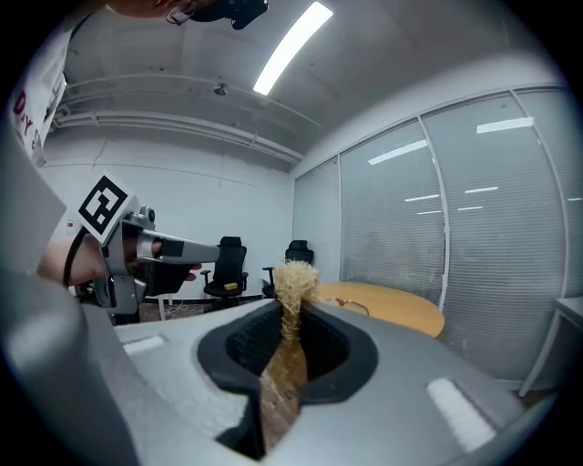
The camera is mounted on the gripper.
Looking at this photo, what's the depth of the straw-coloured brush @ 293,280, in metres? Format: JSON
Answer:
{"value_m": 0.104}
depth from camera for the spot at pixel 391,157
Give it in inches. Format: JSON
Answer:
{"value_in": 45.4}
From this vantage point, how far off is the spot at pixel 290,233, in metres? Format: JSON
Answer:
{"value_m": 2.661}
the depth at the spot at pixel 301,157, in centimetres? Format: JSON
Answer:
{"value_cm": 250.2}
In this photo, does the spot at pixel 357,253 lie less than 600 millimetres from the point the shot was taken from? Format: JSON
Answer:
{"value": false}
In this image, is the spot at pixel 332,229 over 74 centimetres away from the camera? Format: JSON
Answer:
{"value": true}
